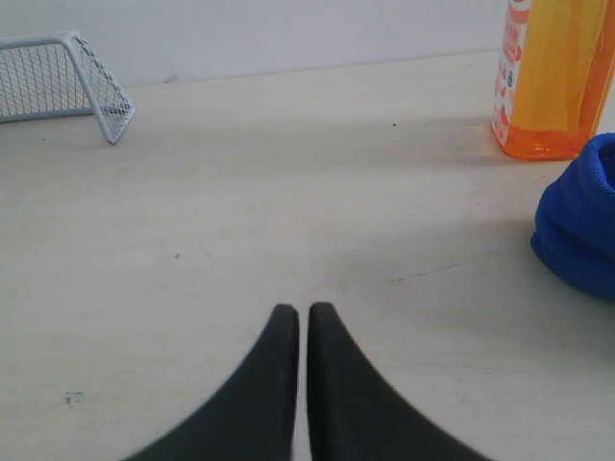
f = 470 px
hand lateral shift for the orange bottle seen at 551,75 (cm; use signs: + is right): 20.3
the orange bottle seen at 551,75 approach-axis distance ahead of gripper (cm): 29.9
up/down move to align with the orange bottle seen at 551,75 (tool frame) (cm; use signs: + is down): -4.0
